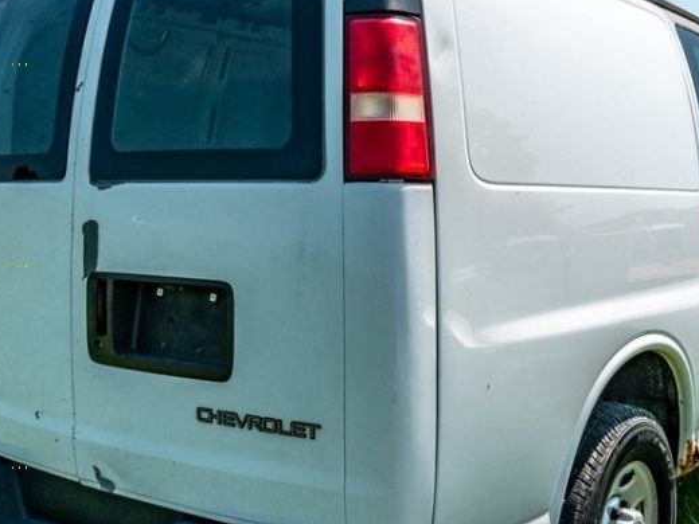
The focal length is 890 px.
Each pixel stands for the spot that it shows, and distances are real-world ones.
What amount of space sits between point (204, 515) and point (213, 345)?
452 millimetres

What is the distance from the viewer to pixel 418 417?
6.80ft

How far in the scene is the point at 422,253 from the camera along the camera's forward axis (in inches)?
81.7

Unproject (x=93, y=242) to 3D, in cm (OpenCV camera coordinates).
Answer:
(-71, -5, 250)

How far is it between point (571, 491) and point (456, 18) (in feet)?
4.66

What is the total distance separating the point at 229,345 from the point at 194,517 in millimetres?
495

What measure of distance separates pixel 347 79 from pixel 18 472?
5.42 feet

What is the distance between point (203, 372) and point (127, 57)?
3.03 feet

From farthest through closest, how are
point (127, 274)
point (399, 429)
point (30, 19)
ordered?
1. point (30, 19)
2. point (127, 274)
3. point (399, 429)

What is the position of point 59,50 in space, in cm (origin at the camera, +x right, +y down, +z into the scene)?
(-87, -64, 273)

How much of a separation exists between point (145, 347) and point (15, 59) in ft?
3.85

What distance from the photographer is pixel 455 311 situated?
2.16 metres

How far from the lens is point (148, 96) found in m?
2.47

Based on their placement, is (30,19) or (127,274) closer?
(127,274)

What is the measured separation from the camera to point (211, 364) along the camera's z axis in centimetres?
228

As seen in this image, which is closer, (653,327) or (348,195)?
(348,195)

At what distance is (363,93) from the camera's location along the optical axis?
82.6 inches

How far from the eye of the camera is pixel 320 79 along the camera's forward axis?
2.15 m

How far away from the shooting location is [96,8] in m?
2.62

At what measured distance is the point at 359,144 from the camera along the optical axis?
208 centimetres

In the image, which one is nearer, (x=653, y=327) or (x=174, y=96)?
(x=174, y=96)

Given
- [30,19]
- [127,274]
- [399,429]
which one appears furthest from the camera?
[30,19]

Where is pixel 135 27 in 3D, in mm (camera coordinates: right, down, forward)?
(-599, -657, 2524)
